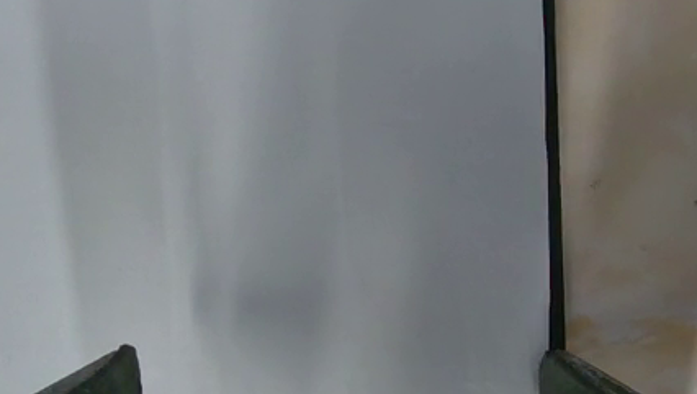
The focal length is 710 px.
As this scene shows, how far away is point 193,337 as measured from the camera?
0.18 metres

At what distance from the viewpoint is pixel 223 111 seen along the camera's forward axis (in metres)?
0.16

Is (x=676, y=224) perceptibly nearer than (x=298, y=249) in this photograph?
Yes

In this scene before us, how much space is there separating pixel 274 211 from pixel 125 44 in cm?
5.0

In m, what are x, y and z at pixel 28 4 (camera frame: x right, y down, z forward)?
(-0.074, -0.044, 0.169)

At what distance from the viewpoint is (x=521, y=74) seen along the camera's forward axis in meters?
0.14

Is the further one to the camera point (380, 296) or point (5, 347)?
point (5, 347)

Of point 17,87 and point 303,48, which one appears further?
point 17,87

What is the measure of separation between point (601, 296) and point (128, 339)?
117 mm

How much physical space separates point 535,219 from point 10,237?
0.13m

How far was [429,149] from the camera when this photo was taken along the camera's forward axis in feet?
0.49

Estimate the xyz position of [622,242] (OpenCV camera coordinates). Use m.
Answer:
(0.055, 0.009, 0.142)

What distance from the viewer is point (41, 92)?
173 millimetres

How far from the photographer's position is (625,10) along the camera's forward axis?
5.24 inches

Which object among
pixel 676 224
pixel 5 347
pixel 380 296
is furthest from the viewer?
pixel 5 347

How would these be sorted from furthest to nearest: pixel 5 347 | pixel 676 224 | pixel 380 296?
pixel 5 347 > pixel 380 296 > pixel 676 224

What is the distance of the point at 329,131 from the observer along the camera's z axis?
0.15 metres

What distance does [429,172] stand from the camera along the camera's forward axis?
14.9 cm

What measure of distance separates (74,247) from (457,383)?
0.334ft

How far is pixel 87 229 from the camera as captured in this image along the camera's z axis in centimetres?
17.8

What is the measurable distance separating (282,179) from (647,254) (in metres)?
0.08

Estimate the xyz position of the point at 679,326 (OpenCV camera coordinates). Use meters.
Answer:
(0.068, 0.026, 0.142)

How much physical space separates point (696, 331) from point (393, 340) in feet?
0.21
